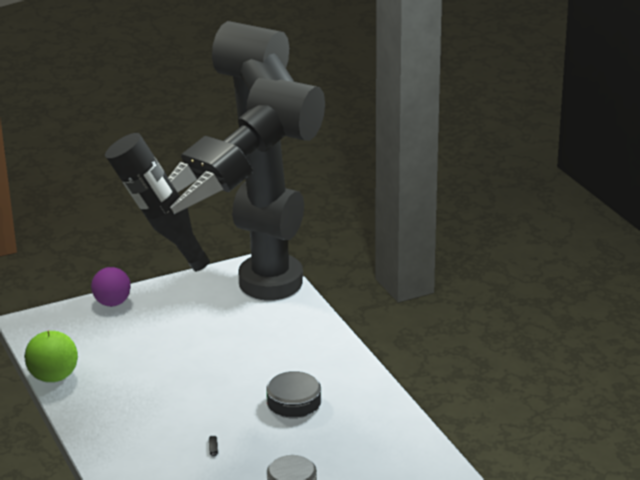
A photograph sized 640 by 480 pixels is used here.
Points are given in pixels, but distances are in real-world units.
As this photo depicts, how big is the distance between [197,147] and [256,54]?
17.5 centimetres

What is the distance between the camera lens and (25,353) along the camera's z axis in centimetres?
257.3

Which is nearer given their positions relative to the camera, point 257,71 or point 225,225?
point 257,71

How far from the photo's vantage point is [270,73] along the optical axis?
2.520 m

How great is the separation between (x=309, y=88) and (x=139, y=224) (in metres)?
2.028

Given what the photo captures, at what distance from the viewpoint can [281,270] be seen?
2.799 meters

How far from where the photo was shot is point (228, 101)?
5.109m

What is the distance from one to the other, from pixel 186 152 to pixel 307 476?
1.975 ft

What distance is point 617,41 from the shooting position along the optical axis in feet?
13.996

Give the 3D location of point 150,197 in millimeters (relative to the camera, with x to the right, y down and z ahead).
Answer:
(-249, -62, 2408)

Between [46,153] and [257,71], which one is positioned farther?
[46,153]

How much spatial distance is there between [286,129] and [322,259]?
5.905ft

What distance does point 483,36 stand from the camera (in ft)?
18.113

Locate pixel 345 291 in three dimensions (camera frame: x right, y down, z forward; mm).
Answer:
(64, 130, 4139)

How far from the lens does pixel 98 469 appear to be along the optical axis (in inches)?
94.69

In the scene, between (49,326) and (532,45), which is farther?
(532,45)

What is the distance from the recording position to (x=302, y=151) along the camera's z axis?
15.775ft
